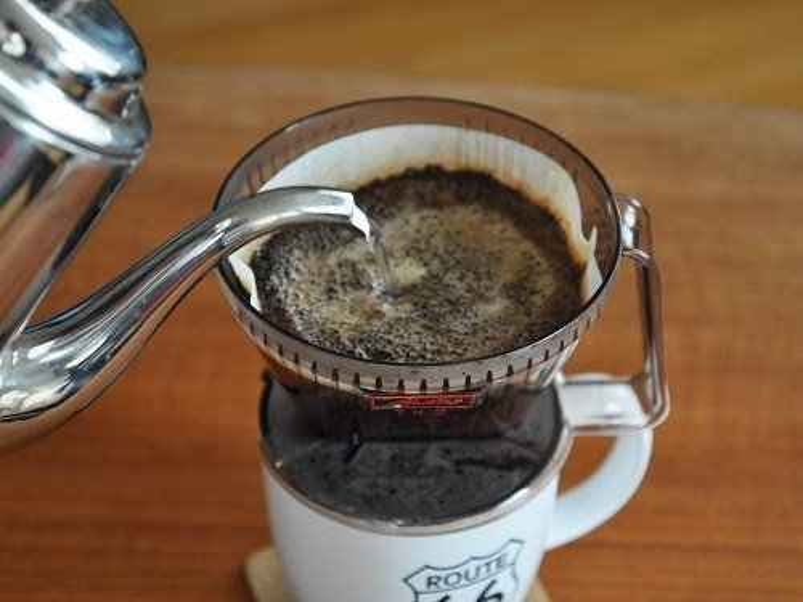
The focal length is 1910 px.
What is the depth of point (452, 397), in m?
0.503
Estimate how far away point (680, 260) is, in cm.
70.5
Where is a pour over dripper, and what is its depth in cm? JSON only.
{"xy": [469, 374], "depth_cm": 49.4}
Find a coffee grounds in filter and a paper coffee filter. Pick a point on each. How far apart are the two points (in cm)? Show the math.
Coffee grounds in filter: at (437, 265), depth ≈ 55.1 cm
Paper coffee filter: at (423, 153), depth ≈ 57.7 cm
Difference across the image ≈ 3.5 cm
Depth difference = 57.7 − 55.1 = 2.6 cm
Total distance = √(difference across the image² + depth difference²) = √(3.5² + 2.6²) = 4.4 cm
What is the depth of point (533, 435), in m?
0.555
